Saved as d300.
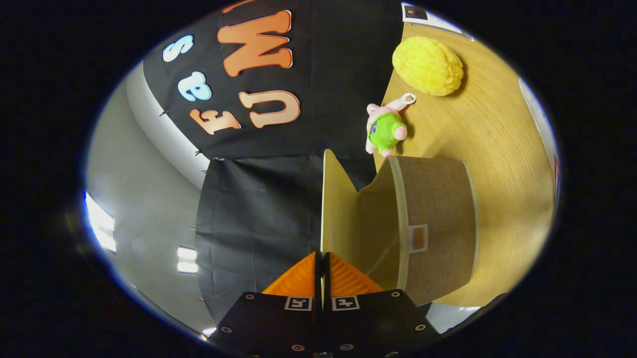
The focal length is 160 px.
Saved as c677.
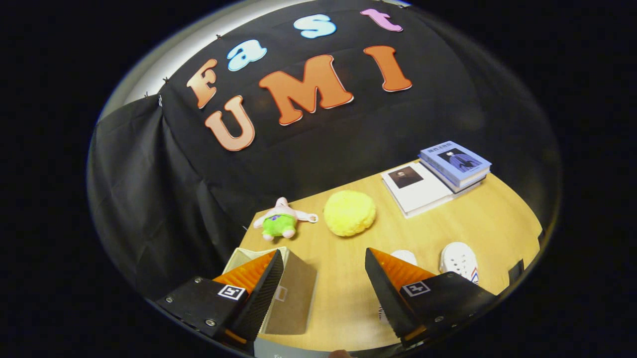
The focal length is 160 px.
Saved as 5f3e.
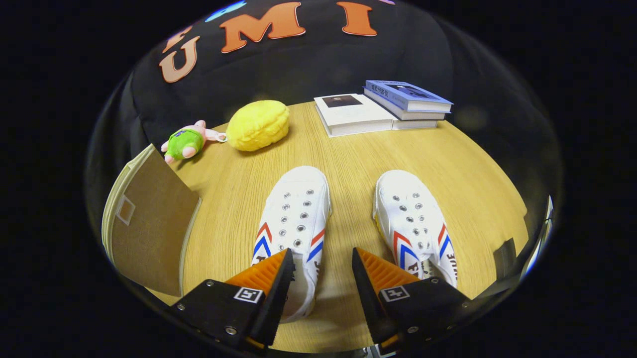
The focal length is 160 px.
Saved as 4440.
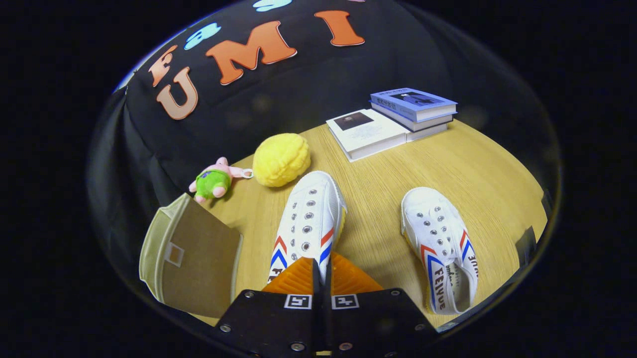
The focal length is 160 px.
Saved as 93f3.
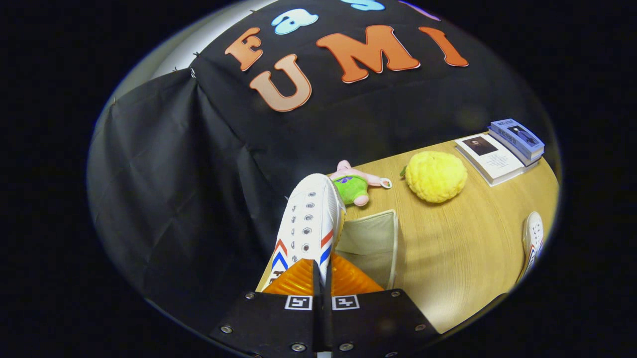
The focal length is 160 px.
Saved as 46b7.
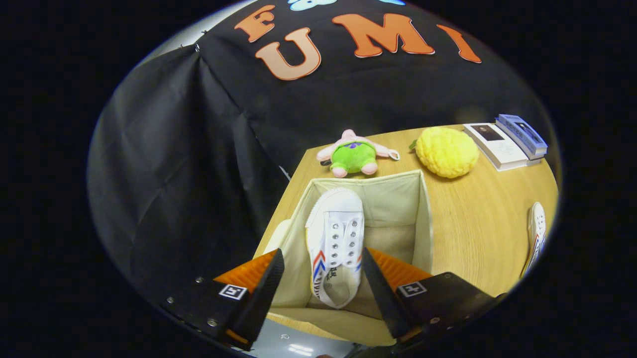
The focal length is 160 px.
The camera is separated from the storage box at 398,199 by 25 cm.
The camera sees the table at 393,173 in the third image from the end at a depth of 31 cm.
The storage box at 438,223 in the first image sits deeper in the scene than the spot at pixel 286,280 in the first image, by 7 cm.
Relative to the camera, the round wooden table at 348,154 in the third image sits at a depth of 31 cm.
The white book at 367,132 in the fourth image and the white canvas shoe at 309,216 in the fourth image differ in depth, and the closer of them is the white canvas shoe.
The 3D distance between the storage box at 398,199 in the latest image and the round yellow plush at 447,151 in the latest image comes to 20 cm.
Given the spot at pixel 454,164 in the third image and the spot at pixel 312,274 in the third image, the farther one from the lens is the spot at pixel 454,164 in the third image.
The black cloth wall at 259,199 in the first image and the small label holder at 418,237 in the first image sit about 96 cm from each other.
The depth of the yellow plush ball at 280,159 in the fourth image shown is 34 cm.
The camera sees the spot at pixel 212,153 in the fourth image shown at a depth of 70 cm.
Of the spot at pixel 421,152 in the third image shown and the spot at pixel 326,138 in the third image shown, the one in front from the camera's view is the spot at pixel 421,152 in the third image shown.
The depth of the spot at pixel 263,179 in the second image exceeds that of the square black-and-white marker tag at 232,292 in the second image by 79 cm.
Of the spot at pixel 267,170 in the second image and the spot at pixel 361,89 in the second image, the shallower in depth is the spot at pixel 361,89 in the second image.
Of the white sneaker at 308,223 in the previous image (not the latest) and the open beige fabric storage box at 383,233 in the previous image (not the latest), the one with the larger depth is the open beige fabric storage box.
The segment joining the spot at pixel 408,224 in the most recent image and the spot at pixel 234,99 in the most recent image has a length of 99 cm.
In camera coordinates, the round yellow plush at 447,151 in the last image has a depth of 29 cm.
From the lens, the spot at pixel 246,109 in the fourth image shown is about 58 cm away.
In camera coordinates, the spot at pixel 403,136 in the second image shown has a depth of 67 cm.
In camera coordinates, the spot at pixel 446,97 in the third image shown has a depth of 57 cm.
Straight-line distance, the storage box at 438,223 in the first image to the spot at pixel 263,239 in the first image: 89 cm.
